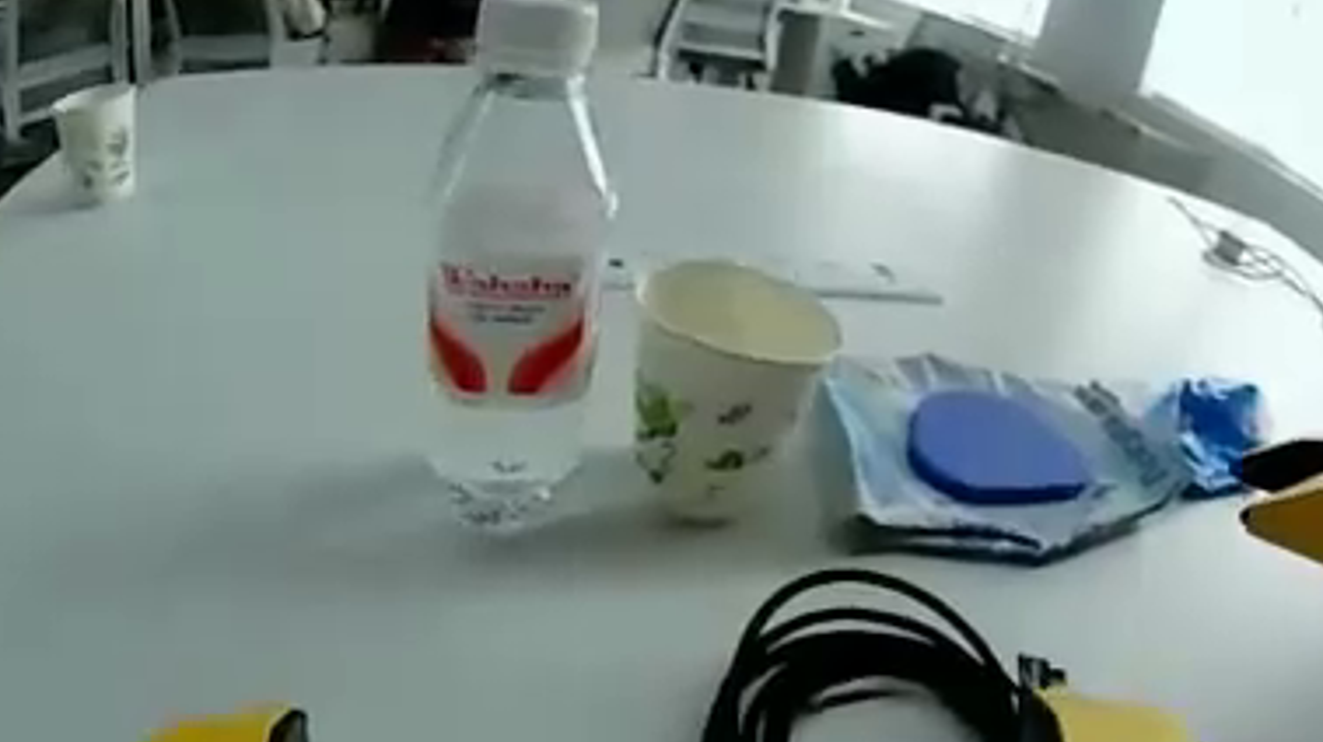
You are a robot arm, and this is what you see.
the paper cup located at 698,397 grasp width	5.8 cm
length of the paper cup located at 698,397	9.4 cm
